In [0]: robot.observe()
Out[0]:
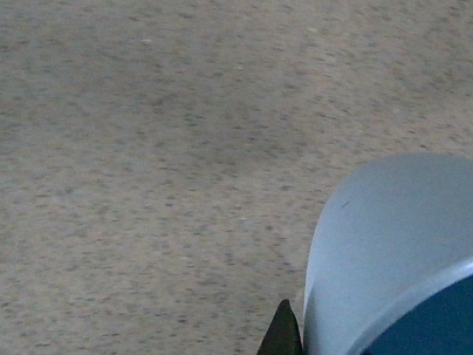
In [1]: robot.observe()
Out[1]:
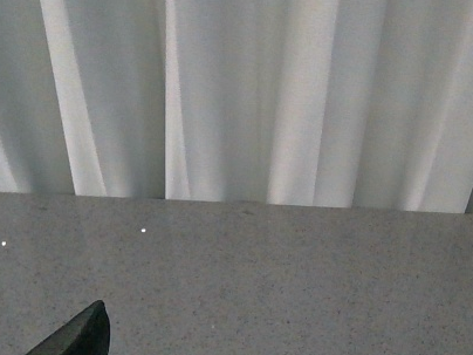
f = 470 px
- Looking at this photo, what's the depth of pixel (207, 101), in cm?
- ~60.8 cm
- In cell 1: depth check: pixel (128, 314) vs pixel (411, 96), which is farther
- pixel (411, 96)
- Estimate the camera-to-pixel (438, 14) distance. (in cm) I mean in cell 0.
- ~28.4 cm
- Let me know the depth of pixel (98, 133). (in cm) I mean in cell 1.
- ~62.8 cm
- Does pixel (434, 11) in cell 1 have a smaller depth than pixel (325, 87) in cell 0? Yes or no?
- no
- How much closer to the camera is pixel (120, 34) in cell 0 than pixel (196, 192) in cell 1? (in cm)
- 38.1 cm
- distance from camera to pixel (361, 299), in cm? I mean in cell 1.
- ~49.6 cm
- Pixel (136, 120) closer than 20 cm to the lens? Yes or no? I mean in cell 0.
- no
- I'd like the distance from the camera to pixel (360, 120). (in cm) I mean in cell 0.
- ~28.0 cm
